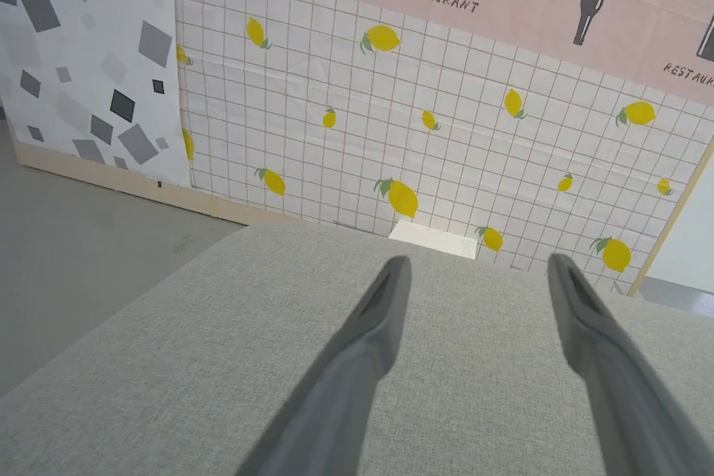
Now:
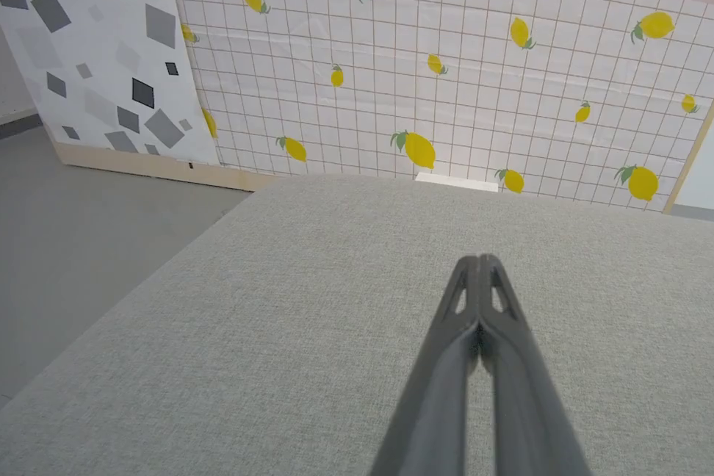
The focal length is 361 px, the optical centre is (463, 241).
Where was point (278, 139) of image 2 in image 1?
[258, 170]
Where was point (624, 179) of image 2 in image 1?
[598, 249]
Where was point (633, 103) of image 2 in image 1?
[613, 180]
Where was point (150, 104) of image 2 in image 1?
[128, 118]
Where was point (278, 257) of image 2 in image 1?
[244, 323]
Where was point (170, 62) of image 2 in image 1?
[158, 80]
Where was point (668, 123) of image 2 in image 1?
[644, 201]
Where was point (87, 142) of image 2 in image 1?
[51, 146]
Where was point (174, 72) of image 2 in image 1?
[160, 90]
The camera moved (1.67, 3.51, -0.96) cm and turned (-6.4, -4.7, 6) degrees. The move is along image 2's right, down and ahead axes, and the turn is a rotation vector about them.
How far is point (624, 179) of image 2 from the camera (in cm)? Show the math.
Same point in image 1: (598, 249)
Lens distortion: small
Corrected for the turn = (598, 249) rotated by (6.4, 4.7, -6) degrees = (632, 192)
Parallax in y = 192 - 179 = 13 px
Pixels from centre = 192 - 241 = -49 px
Depth = (focal length * move down - pixels from centre * move ahead) / parallax = (361 * 3.51 - (-49) * (-0.96)) / 13 = (1267.11 - 47.04) / 13 = 1220.07 / 13 = 93.9 cm
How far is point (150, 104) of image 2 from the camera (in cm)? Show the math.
Same point in image 1: (128, 118)
Lens distortion: too large to triangulate
Depth by eye ~ 92.7 cm
